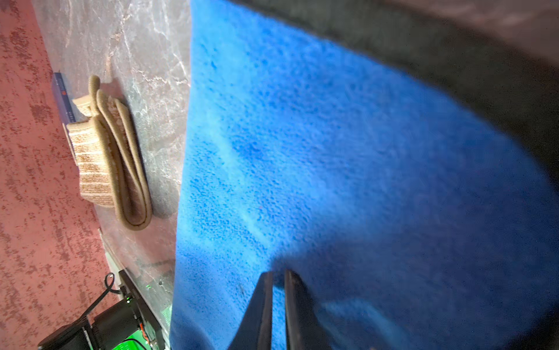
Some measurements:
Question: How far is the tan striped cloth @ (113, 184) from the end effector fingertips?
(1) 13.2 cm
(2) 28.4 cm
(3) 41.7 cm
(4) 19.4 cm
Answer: 4

